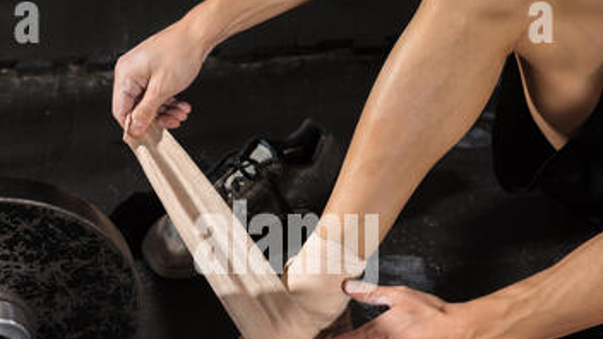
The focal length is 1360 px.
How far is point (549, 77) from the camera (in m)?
1.310
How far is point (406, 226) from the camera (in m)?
1.607
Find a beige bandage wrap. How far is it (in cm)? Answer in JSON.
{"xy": [257, 283], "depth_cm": 129.3}
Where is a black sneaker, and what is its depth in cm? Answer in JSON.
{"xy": [259, 187], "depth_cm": 153.4}
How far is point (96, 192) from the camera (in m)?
1.640
